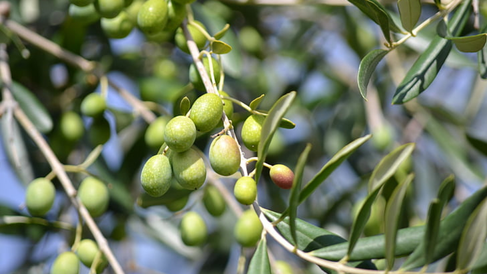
Ignore everything else; how wide is the small unripe olive at pixel (x=189, y=168)?
roughly 0.6 in
how long is the narrow lanceolate leaf at pixel (x=297, y=189)
roughly 1.7 in
Estimate how far from the lens the small unripe olive at pixel (x=189, y=168) is.
roughly 14.4 in
